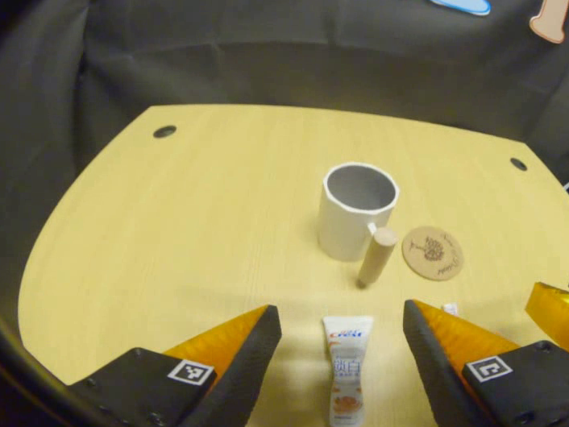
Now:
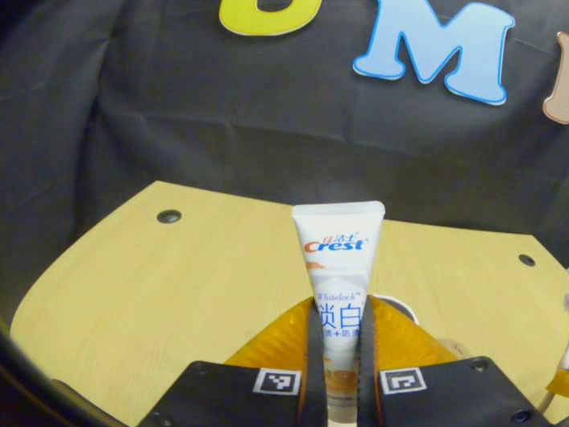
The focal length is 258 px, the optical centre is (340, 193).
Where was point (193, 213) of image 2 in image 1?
[188, 125]
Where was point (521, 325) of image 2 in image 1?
[513, 223]
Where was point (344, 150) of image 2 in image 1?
[329, 54]
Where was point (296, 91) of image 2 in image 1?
[277, 6]
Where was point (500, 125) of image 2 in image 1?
[485, 32]
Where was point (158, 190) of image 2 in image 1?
[152, 113]
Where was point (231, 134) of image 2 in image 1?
[218, 52]
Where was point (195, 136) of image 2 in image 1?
[184, 61]
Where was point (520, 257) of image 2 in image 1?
[511, 160]
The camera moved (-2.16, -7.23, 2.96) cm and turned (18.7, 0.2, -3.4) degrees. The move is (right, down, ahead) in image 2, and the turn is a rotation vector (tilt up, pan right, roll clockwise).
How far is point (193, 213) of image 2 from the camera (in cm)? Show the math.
In image 1: (188, 125)
Lens distortion: too large to triangulate
Depth by eye ≈ 51.4 cm
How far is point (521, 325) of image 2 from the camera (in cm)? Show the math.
In image 1: (513, 223)
Lens distortion: too large to triangulate
Depth by eye ≈ 34.4 cm
